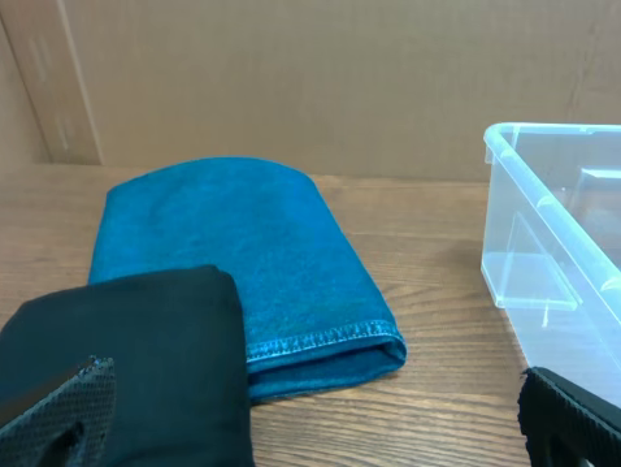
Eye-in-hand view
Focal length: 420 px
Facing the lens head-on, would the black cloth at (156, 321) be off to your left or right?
Right
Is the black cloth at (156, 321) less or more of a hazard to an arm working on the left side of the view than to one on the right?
More
